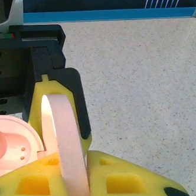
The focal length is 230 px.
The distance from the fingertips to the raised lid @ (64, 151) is 2.3 centimetres.
